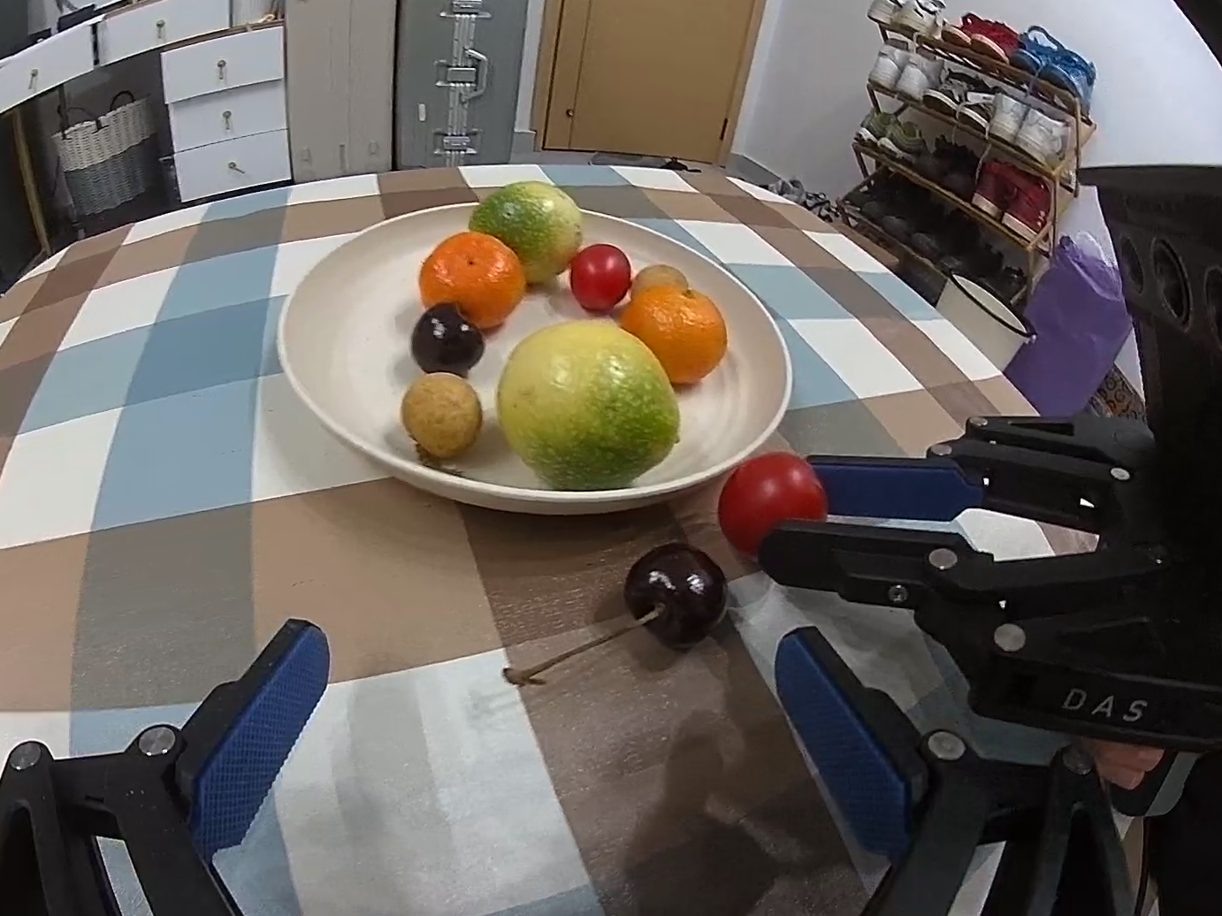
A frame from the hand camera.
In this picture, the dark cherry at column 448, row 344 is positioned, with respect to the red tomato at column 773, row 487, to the left.
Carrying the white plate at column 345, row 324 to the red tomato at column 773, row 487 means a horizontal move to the right in the frame.
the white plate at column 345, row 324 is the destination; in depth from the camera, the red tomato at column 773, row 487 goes farther
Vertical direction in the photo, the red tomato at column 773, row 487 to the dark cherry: up.
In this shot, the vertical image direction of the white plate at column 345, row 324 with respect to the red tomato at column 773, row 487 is up.
